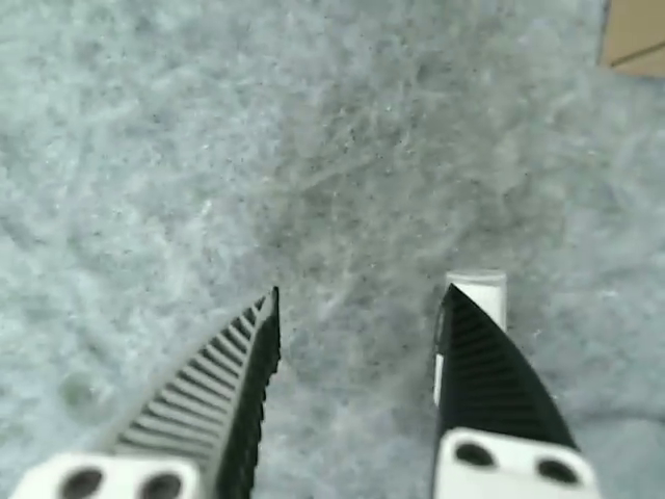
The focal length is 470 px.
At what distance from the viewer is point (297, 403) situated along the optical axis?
144mm

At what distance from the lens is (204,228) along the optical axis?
135mm

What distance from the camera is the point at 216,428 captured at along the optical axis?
0.084 meters

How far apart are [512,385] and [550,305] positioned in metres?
0.058

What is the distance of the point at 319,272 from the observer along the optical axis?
138mm

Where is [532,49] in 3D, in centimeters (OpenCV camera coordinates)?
(5.5, -5.6, 12.9)

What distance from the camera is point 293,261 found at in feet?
0.449

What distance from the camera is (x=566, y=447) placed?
0.076 meters

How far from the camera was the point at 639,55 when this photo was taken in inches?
4.95

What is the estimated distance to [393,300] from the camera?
139mm

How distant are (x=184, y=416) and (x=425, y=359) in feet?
0.256

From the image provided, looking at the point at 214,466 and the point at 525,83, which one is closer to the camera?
the point at 214,466

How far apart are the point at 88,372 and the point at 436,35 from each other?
14.0cm

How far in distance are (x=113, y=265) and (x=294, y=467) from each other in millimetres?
82

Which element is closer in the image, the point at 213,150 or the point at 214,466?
the point at 214,466

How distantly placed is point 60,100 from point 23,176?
24mm

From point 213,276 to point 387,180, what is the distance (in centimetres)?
5.8

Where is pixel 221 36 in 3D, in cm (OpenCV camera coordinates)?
(-3.0, -5.8, 12.8)

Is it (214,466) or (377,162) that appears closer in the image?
(214,466)

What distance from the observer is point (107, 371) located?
0.142 meters

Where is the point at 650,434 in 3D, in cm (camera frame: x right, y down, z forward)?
(10.0, 5.7, 14.7)
